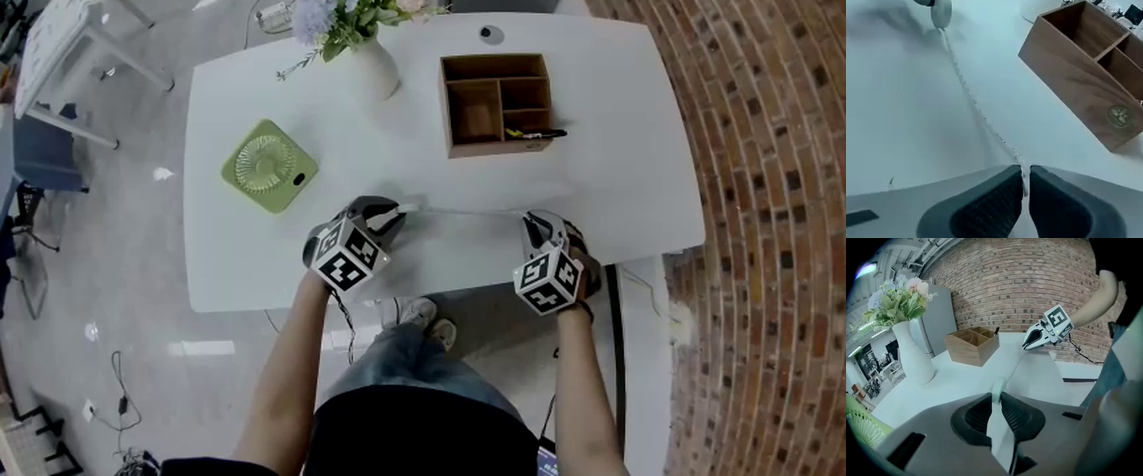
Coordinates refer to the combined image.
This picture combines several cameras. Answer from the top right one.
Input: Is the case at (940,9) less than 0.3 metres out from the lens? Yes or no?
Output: yes
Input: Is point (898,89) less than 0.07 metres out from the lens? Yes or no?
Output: no
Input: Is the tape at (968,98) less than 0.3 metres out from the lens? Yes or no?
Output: yes
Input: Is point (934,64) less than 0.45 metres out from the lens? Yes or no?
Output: yes
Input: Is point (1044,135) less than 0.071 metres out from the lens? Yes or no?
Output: no
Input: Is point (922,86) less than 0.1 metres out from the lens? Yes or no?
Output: no
